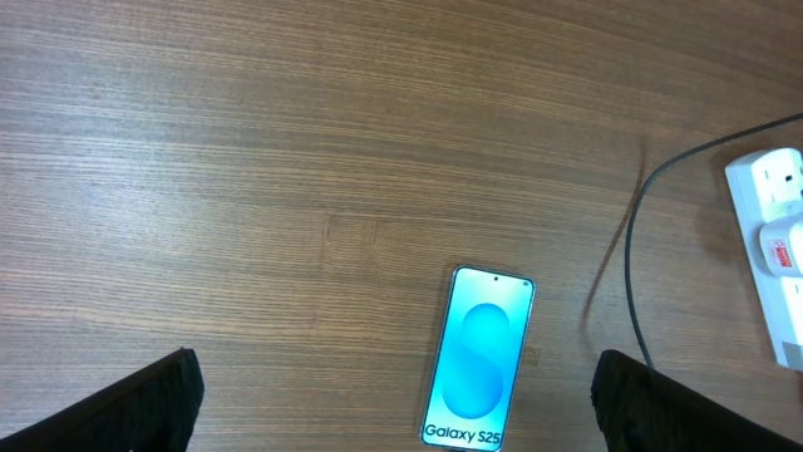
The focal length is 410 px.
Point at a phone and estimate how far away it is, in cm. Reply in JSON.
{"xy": [492, 296], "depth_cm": 32.8}
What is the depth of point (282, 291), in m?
0.308
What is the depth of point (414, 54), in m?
0.324
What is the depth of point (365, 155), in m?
0.318
